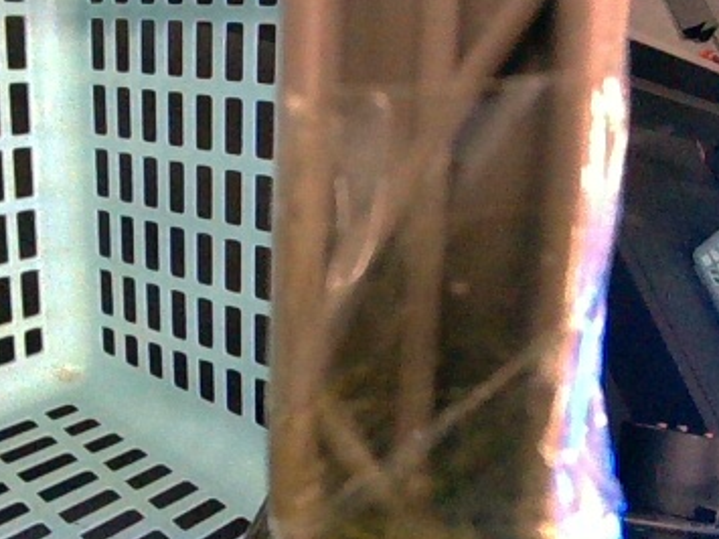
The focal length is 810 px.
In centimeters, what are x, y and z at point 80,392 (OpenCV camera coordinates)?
(-12.4, 5.4, 35.6)

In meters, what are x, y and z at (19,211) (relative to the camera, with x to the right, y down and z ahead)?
(-0.142, -0.024, 0.329)

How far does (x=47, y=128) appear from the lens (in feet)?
1.07

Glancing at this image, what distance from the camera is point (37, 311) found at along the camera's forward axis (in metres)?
0.35

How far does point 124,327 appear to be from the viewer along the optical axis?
1.141 ft

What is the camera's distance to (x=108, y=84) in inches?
12.43

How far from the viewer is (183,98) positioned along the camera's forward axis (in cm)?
29.5

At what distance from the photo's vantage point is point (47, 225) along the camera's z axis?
0.34 metres

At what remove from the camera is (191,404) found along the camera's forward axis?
33.3 centimetres

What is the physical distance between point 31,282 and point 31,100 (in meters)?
0.08

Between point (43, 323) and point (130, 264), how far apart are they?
0.05m

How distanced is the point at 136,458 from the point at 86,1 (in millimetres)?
183

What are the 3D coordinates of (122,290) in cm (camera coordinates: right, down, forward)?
(-10.2, 0.9, 34.4)

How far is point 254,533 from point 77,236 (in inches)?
11.31

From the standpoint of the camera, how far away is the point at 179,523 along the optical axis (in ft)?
0.94

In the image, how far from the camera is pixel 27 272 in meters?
0.34
